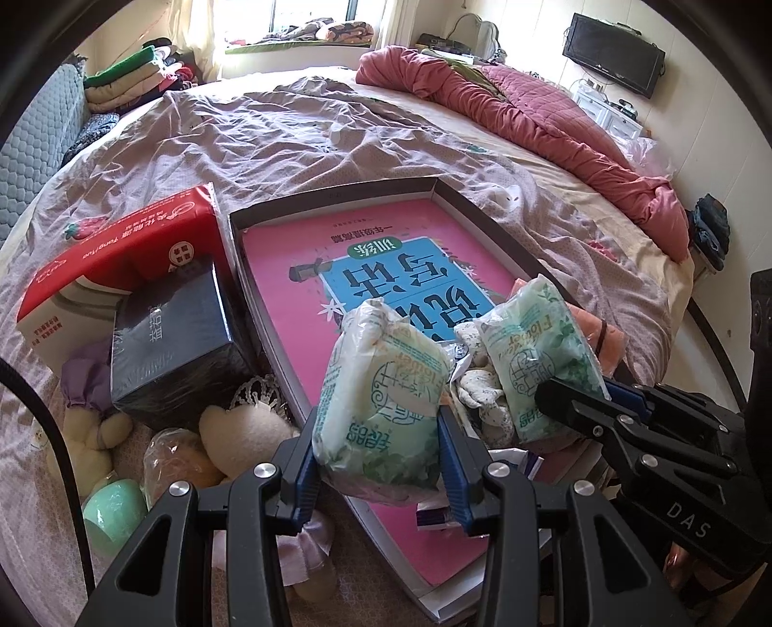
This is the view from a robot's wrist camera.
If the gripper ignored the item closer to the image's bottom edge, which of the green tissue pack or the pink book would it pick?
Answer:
The pink book.
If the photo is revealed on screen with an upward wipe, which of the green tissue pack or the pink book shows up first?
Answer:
The green tissue pack.
